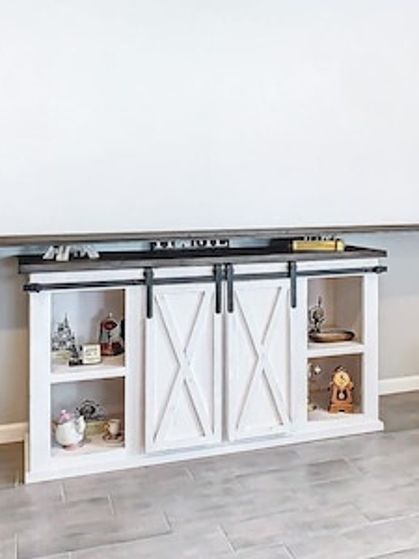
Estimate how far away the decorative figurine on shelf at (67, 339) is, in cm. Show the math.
Edge pixels: (64, 314), (71, 364)
True size ≈ 25.4 cm
Size in the image = √((71 - 64)² + (364 - 314)²) = 50 px
Focal length ≈ 630 px
Distance = focal length × true size / size in the image = 630 × 25.4 / 50 = 320.0 cm
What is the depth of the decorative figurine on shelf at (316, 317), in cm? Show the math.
Edge pixels: (318, 297), (317, 333)
True size ≈ 21.0 cm
Size in the image = √((318 - 317)² + (333 - 297)²) = 36 px
Distance = focal length × true size / size in the image = 630 × 21.0 / 36 = 367.5 cm
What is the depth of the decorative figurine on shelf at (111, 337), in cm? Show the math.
Edge pixels: (111, 313), (111, 356)
True size ≈ 21.9 cm
Size in the image = 356 - 313 = 43 px
Distance = focal length × true size / size in the image = 630 × 21.9 / 43 = 320.9 cm
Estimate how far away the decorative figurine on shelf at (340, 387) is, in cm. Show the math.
Edge pixels: (341, 366), (340, 413)
True size ≈ 25.5 cm
Size in the image = √((341 - 340)² + (413 - 366)²) = 47 px
Distance = focal length × true size / size in the image = 630 × 25.5 / 47 = 341.8 cm
